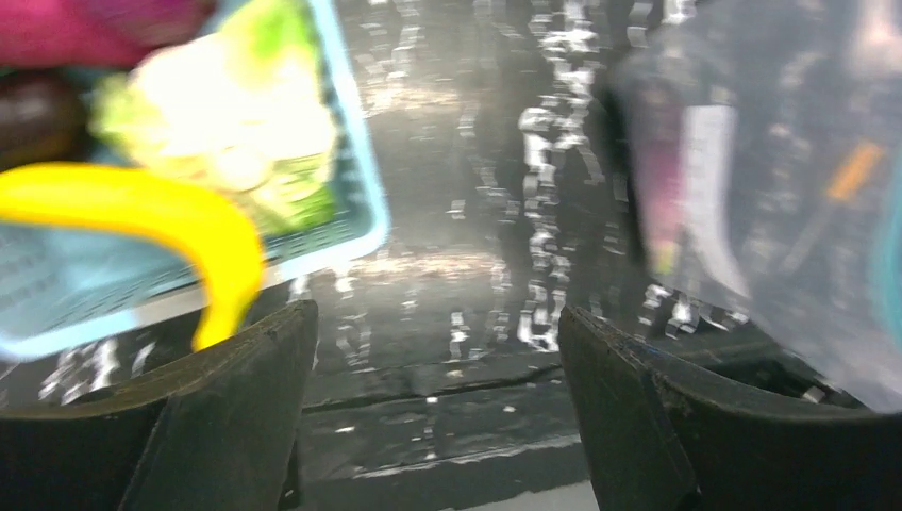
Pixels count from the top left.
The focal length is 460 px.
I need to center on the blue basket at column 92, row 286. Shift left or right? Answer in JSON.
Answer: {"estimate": "left"}
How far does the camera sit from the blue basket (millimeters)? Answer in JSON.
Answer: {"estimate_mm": 300}
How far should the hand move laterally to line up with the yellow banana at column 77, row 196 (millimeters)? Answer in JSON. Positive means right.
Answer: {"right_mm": -187}
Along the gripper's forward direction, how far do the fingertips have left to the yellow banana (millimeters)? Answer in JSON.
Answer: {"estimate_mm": 93}
